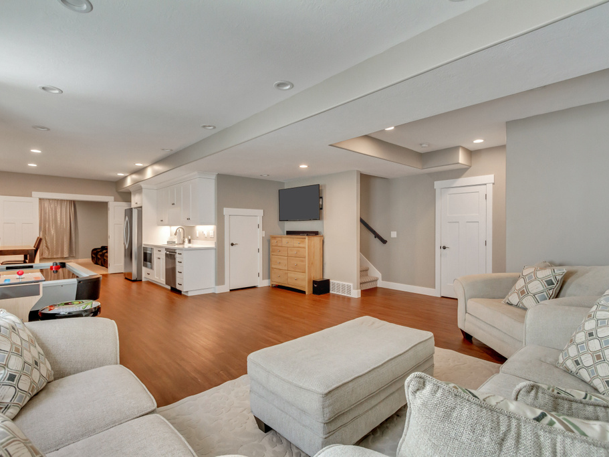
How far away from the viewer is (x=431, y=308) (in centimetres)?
475

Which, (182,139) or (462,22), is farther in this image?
(182,139)

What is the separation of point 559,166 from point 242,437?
3722 mm

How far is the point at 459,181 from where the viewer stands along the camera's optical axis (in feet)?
17.5

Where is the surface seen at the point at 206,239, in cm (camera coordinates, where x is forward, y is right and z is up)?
(636, -201, -22)

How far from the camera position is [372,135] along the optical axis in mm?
4472

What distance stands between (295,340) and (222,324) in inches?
82.9

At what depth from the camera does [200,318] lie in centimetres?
419

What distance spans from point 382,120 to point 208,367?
280 cm

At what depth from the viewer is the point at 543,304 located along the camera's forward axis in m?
2.20

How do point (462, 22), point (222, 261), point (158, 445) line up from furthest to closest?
1. point (222, 261)
2. point (462, 22)
3. point (158, 445)

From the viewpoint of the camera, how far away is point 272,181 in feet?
22.2

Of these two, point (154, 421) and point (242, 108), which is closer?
point (154, 421)

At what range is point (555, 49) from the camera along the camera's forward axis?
1.87 metres

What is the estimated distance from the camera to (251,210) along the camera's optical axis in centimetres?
643

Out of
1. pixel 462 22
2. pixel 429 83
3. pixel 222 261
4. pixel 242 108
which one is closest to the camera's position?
pixel 462 22

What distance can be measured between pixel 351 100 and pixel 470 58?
34.5 inches

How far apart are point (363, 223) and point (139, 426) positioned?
5.64 m

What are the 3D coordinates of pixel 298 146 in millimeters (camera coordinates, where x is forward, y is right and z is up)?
(3982, -81, 1040)

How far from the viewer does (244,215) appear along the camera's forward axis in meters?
6.34

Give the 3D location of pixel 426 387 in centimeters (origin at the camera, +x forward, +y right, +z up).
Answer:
(63, 24, -32)

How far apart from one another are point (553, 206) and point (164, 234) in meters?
7.34
